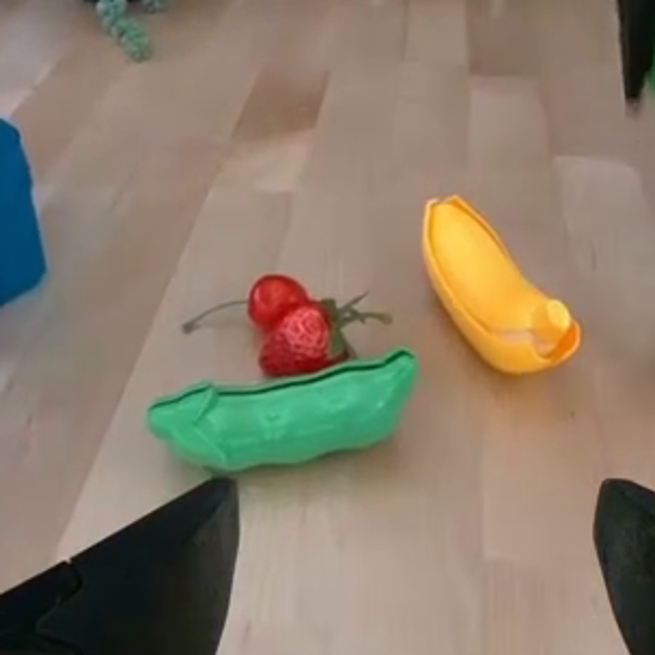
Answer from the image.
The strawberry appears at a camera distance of 0.261 metres.
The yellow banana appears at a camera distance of 0.267 metres.
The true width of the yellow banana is 0.033 metres.
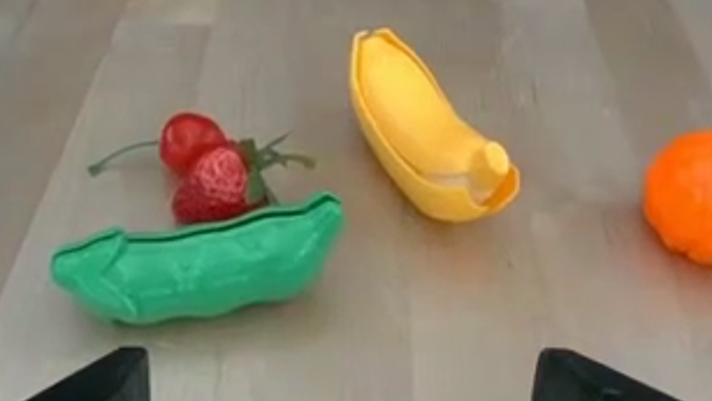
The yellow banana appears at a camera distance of 0.259 metres.
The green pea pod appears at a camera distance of 0.229 metres.
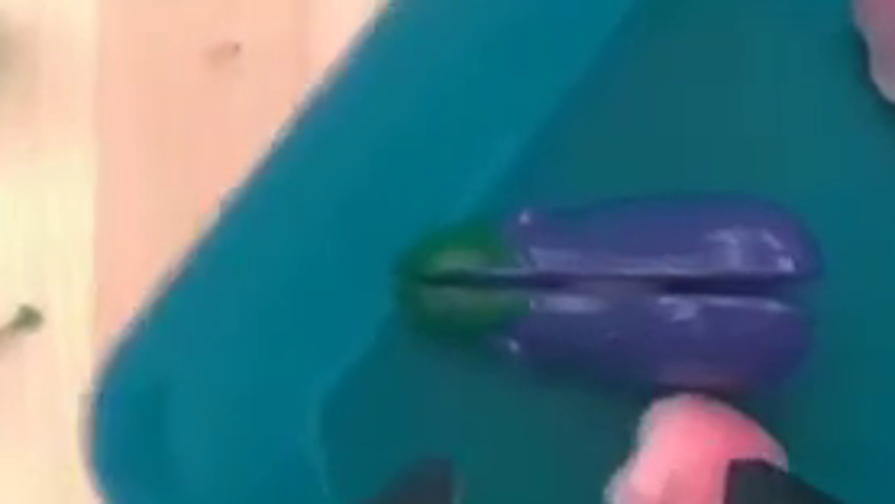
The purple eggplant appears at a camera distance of 0.180 metres.
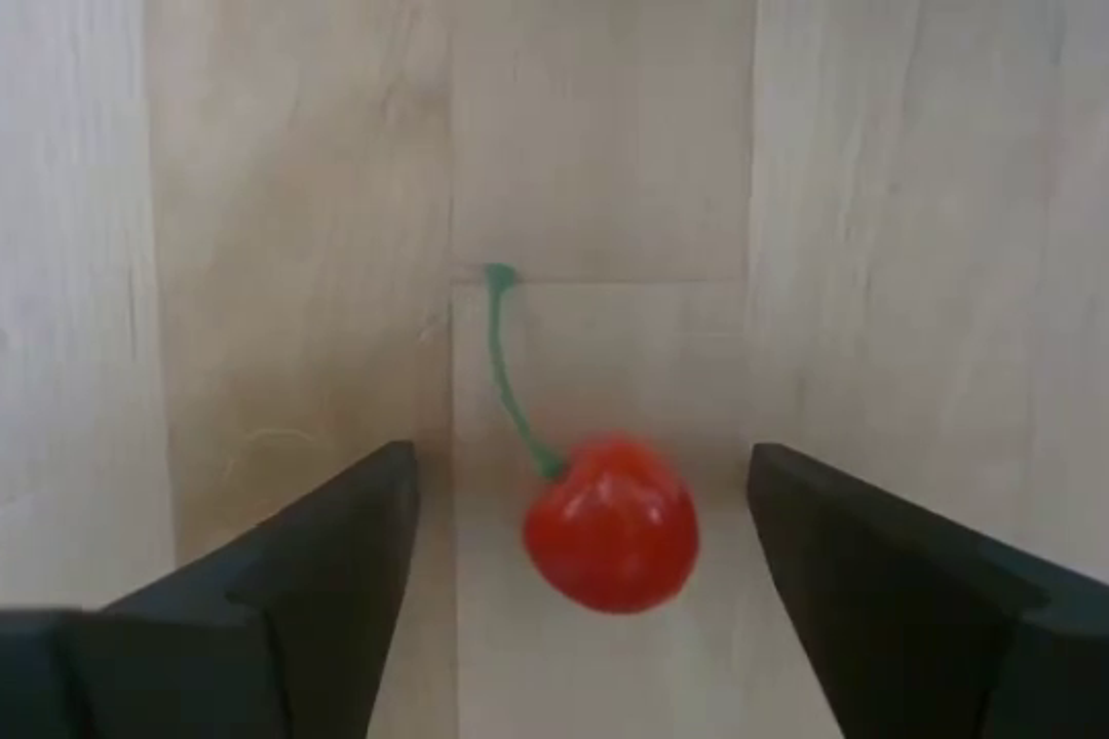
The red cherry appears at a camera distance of 0.096 metres.
